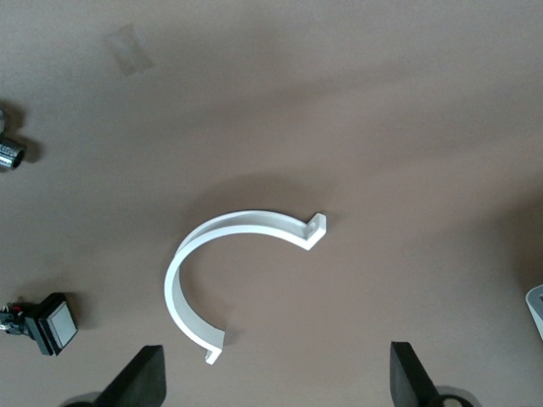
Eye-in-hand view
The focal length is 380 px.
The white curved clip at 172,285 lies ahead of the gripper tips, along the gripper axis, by 18 cm.
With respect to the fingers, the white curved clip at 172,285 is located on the left.
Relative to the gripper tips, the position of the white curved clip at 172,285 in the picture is higher.
